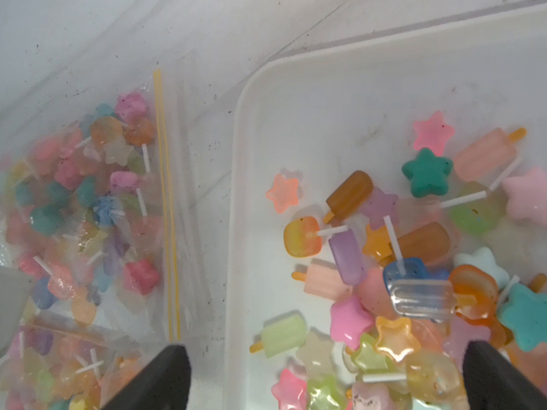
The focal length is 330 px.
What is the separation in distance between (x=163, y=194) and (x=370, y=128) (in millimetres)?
156

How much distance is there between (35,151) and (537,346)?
0.37 metres

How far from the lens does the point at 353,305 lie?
0.17 m

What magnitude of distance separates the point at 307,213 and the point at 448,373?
4.01 inches

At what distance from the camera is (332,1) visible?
0.645ft

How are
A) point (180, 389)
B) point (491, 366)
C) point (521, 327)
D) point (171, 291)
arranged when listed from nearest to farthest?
point (491, 366), point (180, 389), point (521, 327), point (171, 291)

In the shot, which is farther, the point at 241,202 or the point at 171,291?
the point at 171,291

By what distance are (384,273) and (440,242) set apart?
3.0cm

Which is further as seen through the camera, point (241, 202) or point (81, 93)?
point (81, 93)

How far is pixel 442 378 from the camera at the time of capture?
142 mm

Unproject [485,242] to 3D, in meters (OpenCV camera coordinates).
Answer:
(0.104, 0.017, 0.148)

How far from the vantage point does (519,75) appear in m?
0.14

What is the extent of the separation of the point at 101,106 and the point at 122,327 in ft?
0.52

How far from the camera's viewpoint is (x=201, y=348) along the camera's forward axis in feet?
0.75

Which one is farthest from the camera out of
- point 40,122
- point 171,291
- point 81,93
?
point 40,122

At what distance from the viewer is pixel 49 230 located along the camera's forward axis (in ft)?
0.95

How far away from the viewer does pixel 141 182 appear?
0.26m

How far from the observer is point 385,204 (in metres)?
0.17

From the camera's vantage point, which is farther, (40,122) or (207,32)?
(40,122)

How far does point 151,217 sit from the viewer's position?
0.25 meters

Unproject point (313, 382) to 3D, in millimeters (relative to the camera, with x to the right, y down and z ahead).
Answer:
(24, 91, 187)

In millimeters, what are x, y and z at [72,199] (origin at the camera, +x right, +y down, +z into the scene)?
(-152, -5, 279)

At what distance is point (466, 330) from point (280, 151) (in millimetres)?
135
